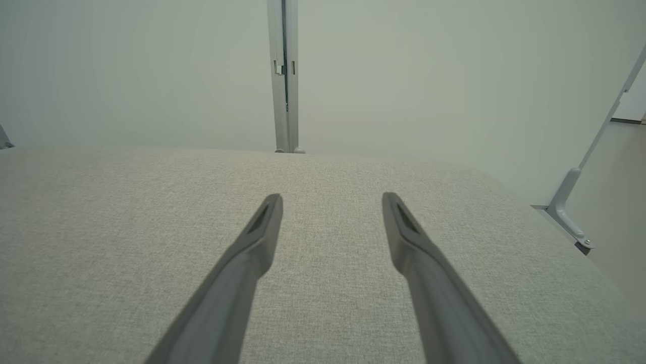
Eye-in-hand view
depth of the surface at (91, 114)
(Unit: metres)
0.779 metres.
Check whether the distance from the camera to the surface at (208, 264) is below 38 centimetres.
Yes.
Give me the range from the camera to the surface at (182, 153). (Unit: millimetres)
459 millimetres.
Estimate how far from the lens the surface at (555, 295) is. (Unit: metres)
0.231 metres.
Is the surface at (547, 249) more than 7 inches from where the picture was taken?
Yes.
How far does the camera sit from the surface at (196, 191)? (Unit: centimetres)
33.7 centimetres.
